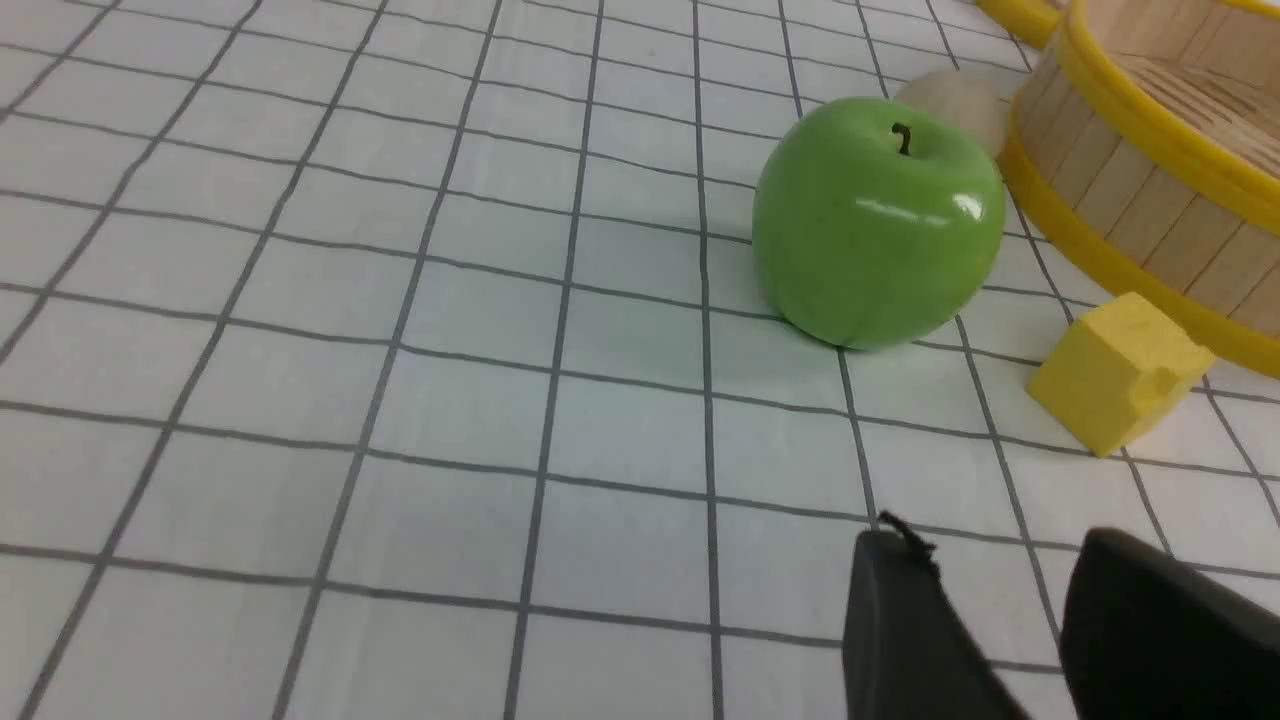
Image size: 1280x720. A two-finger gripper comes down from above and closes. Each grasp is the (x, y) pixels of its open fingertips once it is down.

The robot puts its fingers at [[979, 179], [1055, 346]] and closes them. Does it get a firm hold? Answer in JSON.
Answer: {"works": false, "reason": "slips"}

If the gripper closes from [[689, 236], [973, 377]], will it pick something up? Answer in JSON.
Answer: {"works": false, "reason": "misses"}

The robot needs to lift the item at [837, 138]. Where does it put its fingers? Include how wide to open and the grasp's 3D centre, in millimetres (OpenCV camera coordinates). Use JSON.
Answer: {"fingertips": [[744, 170], [1003, 292]], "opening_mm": 90, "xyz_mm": [72, -45, 288]}

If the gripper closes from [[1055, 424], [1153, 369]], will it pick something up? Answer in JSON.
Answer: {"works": true}

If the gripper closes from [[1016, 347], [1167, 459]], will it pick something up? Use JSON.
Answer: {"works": true}

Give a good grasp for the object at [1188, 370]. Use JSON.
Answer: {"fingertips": [[1028, 325], [1191, 462]]}

